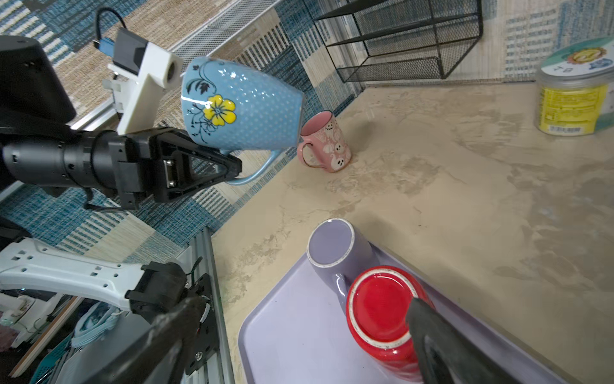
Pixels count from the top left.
The width of the yellow flower is 2.7 cm.
The z-distance from the camera to the yellow flower is 19.3 cm.
From the lens, the upside-down red mug is about 21.3 cm away.
